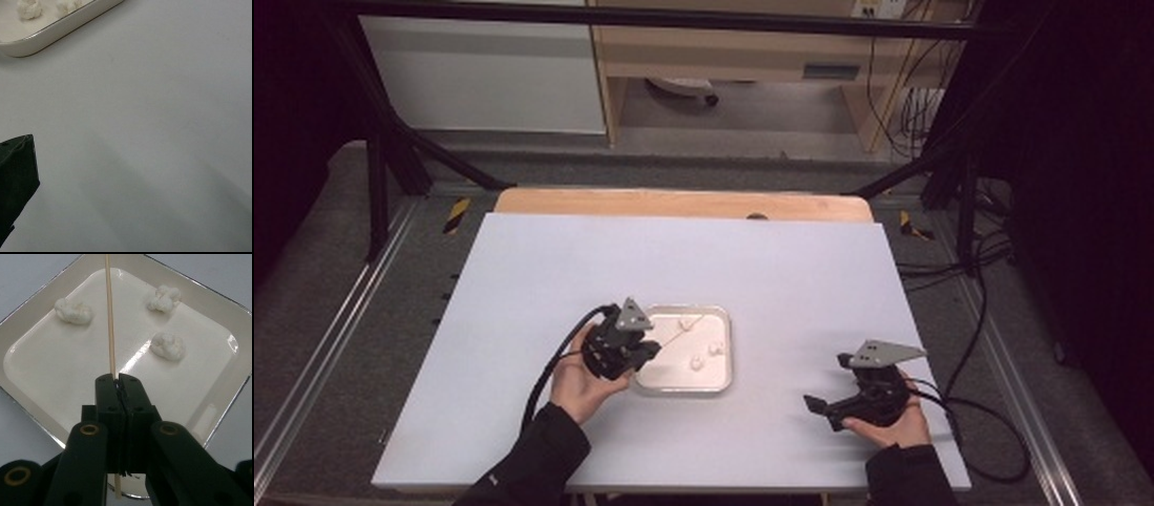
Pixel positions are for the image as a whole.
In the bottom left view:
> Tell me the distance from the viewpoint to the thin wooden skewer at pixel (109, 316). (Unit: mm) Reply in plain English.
That's 176 mm.
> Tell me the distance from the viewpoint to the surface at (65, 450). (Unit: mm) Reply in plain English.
That's 61 mm.
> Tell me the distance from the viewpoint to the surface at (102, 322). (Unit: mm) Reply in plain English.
That's 175 mm.
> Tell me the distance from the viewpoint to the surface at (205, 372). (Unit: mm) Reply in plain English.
That's 168 mm.
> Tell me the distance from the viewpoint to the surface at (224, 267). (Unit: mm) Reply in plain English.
That's 215 mm.
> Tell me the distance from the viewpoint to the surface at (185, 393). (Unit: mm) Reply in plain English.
That's 160 mm.
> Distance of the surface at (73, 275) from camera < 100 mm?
no
